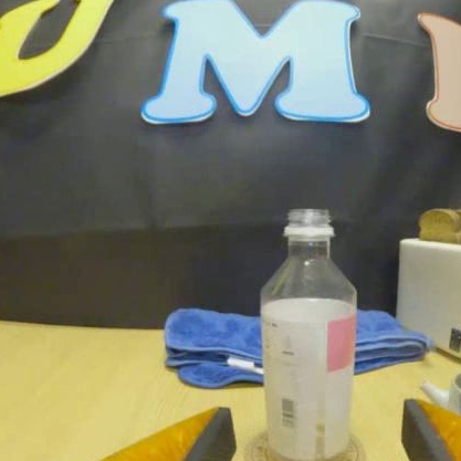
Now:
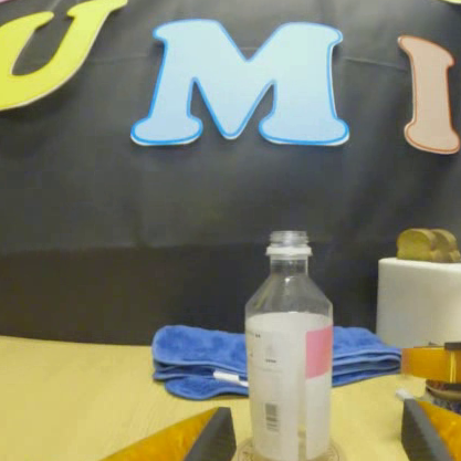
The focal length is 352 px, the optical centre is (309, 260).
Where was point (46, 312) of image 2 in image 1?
[57, 297]
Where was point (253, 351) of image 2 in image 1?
[269, 341]
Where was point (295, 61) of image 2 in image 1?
[312, 37]
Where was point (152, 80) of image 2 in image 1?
[162, 58]
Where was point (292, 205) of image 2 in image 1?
[310, 184]
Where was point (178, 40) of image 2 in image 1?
[189, 18]
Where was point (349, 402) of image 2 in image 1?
[369, 392]
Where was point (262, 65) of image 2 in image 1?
[277, 41]
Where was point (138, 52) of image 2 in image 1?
[148, 31]
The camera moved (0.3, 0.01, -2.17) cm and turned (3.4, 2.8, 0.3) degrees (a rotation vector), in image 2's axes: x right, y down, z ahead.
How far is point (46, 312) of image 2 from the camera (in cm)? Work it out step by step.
In image 1: (57, 297)
Lens distortion: too large to triangulate
Depth by eye ~ 48.7 cm
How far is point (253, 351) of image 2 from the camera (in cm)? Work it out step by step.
In image 1: (269, 341)
Lens distortion: too large to triangulate
Depth by eye ~ 22.4 cm
